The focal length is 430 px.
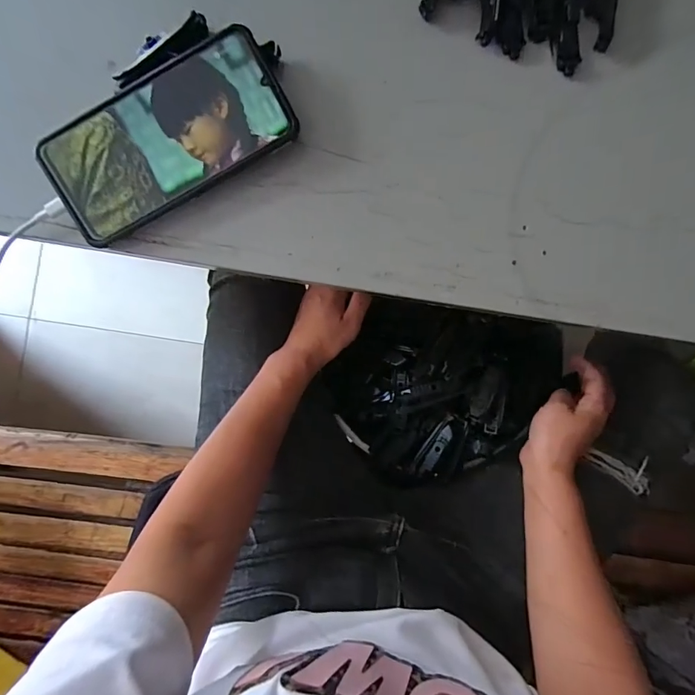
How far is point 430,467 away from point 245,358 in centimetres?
22.8

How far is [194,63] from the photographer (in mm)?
289

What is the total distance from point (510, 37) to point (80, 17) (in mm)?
448

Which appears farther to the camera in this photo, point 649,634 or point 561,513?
point 649,634

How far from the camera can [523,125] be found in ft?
1.022

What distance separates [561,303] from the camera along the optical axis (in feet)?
1.019

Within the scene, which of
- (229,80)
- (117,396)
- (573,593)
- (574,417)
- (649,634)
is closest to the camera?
(229,80)

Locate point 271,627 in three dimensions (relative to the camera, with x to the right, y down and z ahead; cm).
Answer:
(-5.9, 21.5, 32.9)

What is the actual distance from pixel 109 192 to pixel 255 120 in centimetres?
11.4

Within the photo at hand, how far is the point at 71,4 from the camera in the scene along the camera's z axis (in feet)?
1.472

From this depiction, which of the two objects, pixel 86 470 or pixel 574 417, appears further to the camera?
pixel 86 470

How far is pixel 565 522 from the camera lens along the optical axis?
1.209 ft

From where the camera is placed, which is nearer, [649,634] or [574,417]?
[574,417]

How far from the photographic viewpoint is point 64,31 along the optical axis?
455 mm

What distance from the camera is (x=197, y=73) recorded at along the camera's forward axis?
0.290m

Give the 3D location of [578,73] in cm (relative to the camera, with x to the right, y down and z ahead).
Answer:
(16.9, -20.0, 31.3)

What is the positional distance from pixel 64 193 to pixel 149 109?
8.3cm

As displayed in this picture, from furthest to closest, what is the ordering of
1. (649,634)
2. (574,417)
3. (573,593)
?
(649,634) → (574,417) → (573,593)

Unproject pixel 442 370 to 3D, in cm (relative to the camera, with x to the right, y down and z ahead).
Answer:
(9.4, 2.2, 42.6)

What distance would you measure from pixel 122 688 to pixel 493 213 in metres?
0.347

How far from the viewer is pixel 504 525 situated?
432mm

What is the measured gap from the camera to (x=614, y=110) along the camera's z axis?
12.30 inches

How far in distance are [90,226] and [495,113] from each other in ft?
0.989
